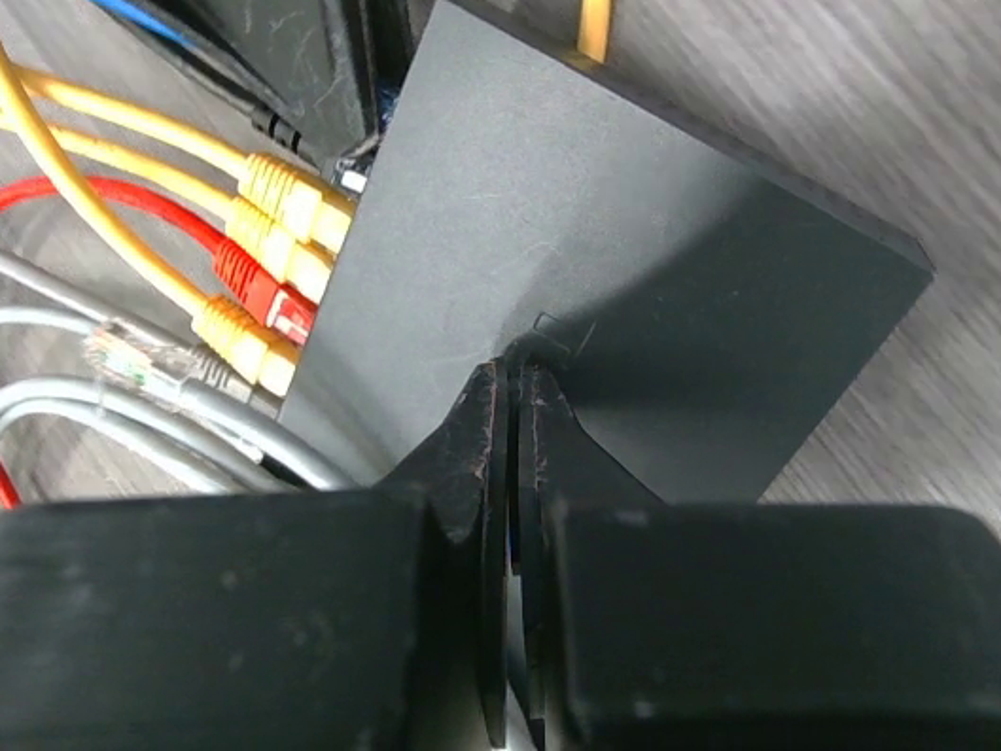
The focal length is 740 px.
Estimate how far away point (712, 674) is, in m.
0.030
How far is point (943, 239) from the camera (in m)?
0.141
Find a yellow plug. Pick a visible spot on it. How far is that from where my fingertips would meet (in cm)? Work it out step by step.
Where the fingertips would meet: pixel (518, 385), depth ≈ 14.9 cm
Yellow plug: pixel (288, 193), depth ≈ 16.7 cm
Forward = object depth - fingertip depth = 16.7 - 14.9 = 1.8 cm
Right of the fingertips ≈ -5.2 cm
Down from the fingertips ≈ -4.1 cm
Total distance = sqrt(forward^2 + right^2 + down^2) = sqrt(1.8^2 + (-5.2)^2 + (-4.1)^2) = 6.9 cm
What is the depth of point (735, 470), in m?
0.142
